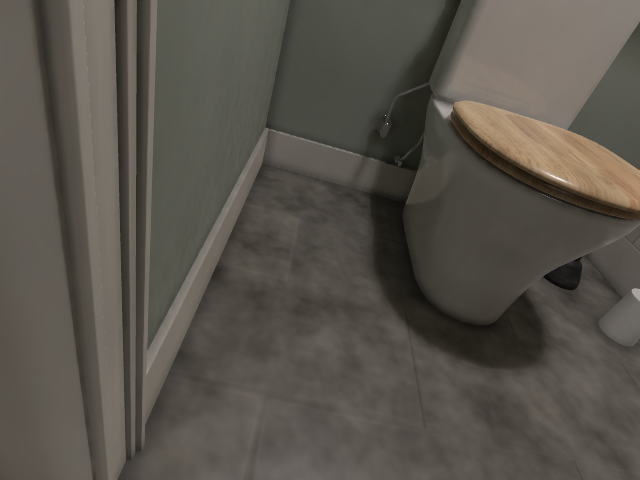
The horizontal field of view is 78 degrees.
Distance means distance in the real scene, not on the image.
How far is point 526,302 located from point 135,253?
3.693 ft

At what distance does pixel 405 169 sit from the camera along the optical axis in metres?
1.395

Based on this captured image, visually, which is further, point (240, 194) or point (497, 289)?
point (240, 194)

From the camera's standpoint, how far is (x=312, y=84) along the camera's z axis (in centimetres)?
126.5

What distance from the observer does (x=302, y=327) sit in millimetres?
842

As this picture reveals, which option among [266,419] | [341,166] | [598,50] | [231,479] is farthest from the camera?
[341,166]

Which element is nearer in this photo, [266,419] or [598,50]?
[266,419]

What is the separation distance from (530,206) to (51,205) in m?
0.720

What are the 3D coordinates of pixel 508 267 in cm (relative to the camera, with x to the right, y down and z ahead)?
(41.1, 6.0, 85.4)

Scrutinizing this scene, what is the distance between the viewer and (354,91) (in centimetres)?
127.0

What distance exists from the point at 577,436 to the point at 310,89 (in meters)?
1.154

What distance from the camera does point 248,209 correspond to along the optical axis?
1153 millimetres

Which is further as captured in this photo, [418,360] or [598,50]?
[598,50]

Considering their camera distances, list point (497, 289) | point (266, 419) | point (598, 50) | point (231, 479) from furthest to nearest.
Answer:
1. point (598, 50)
2. point (497, 289)
3. point (266, 419)
4. point (231, 479)

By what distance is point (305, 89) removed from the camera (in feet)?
4.183

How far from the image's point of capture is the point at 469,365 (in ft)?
2.904

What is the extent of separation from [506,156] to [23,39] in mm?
693

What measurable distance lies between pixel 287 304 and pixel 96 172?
65.5 centimetres

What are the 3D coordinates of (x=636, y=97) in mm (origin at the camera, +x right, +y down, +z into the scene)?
(993, -447, 1230)

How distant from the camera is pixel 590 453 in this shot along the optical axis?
0.780 m

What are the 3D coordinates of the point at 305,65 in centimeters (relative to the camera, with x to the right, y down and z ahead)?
(-4.6, -54.9, 123.4)

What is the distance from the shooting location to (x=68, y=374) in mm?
343

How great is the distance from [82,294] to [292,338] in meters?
0.554
